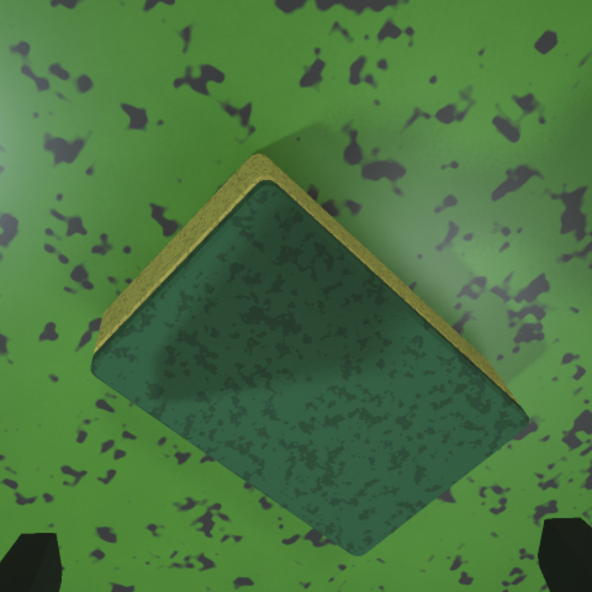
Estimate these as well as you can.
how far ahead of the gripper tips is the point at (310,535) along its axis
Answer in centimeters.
8
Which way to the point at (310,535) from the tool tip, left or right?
right
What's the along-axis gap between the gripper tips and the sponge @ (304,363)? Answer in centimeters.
4
